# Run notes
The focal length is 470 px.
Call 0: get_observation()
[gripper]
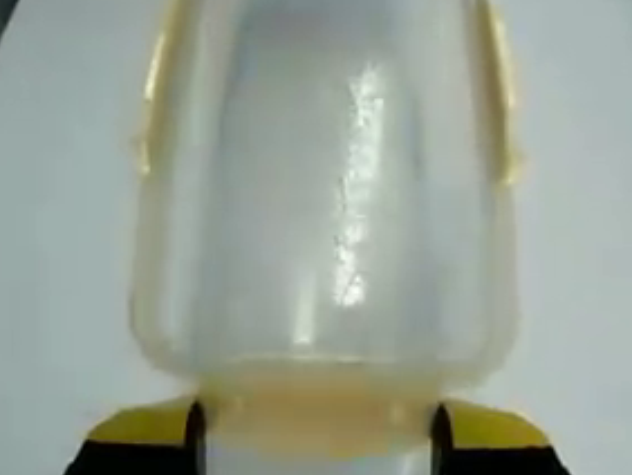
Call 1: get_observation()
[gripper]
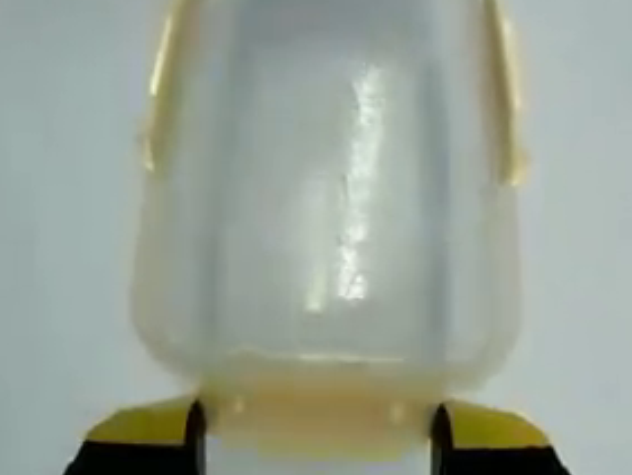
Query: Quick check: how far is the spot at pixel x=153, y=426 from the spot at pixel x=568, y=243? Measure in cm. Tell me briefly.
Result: I get 20.4 cm.
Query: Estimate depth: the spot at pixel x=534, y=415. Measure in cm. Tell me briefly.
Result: Somewhere near 19.7 cm.
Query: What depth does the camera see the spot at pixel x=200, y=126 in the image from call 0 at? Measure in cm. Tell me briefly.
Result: It's roughly 20.9 cm from the lens.
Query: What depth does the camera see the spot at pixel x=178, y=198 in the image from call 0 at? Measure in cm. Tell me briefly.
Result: Its depth is about 20.6 cm.
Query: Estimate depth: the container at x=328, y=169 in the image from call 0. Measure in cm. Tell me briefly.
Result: Close to 19.9 cm.
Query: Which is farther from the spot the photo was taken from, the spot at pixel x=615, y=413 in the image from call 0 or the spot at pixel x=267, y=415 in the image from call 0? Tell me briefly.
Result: The spot at pixel x=615, y=413 in the image from call 0 is the more distant one.
